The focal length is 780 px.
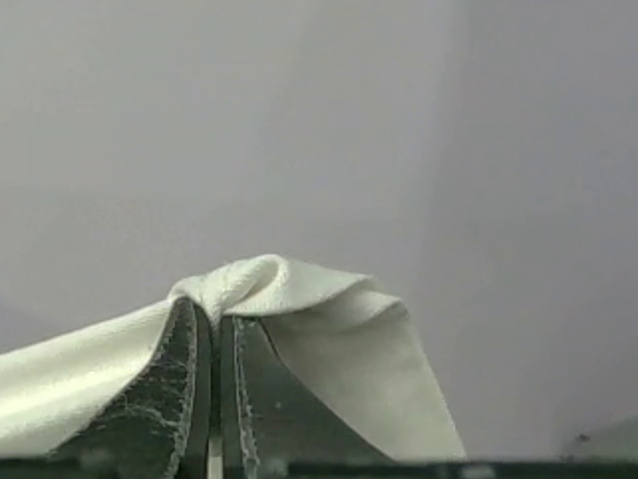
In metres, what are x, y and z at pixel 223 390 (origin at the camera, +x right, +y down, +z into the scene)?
(-0.013, 0.020, 0.103)

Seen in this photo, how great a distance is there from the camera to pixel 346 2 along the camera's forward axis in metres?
0.843

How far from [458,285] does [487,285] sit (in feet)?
0.113

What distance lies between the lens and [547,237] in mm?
926

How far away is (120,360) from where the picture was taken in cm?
16.8

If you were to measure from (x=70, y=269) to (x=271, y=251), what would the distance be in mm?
268

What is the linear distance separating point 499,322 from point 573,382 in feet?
0.392

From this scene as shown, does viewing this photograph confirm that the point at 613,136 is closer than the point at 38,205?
Yes

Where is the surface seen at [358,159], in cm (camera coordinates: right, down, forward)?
(4.4, -9.2, 90.7)

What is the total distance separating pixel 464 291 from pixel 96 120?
0.487 m

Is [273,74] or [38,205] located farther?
[38,205]

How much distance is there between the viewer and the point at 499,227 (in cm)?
92.6

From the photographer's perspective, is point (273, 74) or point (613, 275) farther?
point (613, 275)

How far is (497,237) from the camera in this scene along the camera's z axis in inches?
36.62

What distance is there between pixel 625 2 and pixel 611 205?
0.221 metres

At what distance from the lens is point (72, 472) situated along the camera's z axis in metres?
0.034

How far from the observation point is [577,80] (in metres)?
0.857

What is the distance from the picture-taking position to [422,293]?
3.163ft

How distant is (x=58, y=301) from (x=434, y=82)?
0.555m

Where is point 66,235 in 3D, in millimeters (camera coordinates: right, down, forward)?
(-325, -5, 971)

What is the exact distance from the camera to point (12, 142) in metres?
0.929
